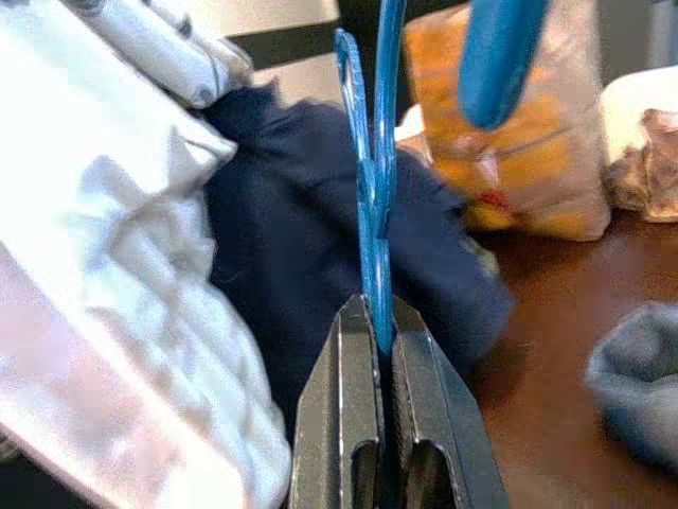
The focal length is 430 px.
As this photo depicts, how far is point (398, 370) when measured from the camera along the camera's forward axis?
77 mm

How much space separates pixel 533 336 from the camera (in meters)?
0.376

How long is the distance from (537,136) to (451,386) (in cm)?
48.5

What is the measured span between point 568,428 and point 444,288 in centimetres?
12.4

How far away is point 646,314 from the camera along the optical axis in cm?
29.7

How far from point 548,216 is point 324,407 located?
518 millimetres

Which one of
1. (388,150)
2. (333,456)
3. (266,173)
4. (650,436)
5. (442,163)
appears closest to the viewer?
(333,456)

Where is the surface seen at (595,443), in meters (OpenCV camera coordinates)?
(0.160, 0.123, 0.270)

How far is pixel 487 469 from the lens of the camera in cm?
6.3

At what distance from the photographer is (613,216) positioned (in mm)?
504

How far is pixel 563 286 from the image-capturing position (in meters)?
0.426

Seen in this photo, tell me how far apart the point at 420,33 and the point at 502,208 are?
0.235 meters

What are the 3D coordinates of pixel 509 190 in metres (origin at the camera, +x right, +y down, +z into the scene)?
(0.209, -0.071, 0.533)

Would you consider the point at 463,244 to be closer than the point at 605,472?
No

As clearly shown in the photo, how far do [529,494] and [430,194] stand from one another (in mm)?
253

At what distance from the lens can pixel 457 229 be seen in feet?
1.322

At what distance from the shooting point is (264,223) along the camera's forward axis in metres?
0.344

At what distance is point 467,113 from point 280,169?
0.296m

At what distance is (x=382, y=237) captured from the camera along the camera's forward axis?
0.299ft

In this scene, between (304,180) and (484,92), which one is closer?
(484,92)

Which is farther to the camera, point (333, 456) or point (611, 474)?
point (611, 474)

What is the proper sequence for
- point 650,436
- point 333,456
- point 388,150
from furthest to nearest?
point 650,436, point 388,150, point 333,456

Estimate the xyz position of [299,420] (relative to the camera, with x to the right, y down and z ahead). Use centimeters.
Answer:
(-0.7, 2.9, 7.1)
